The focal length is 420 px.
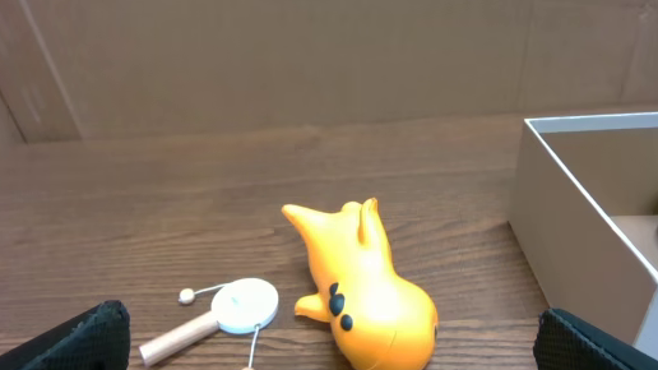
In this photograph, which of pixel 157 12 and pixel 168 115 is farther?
pixel 168 115

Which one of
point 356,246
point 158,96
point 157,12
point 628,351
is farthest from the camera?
point 158,96

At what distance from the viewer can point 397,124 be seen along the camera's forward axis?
1.947 ft

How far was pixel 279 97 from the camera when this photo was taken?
0.592 meters

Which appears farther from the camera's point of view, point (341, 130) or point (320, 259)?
point (341, 130)

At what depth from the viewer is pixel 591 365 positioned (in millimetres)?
76

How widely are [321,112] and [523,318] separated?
0.398 meters

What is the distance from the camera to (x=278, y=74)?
0.575 meters

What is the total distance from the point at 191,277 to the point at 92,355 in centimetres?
29.1

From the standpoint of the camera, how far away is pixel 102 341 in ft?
0.280

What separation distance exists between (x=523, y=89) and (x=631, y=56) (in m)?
0.145

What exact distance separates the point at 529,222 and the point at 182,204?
348 mm

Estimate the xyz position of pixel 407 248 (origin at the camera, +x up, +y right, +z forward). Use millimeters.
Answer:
(-56, 69, 366)

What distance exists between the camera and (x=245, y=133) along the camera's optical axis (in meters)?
0.615

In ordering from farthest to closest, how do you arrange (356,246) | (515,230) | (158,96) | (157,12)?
(158,96) → (157,12) → (515,230) → (356,246)

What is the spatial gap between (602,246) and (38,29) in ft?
2.230

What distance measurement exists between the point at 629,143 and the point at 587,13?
27.7cm

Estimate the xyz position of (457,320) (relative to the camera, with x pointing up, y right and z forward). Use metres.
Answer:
(-0.097, 0.092, 0.296)

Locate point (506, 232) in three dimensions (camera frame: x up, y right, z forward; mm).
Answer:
(-43, 160, 370)

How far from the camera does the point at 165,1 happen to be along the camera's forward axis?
0.529 metres

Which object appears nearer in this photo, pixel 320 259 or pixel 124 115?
pixel 320 259

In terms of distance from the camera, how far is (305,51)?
556 millimetres

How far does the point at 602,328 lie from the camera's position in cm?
22.4
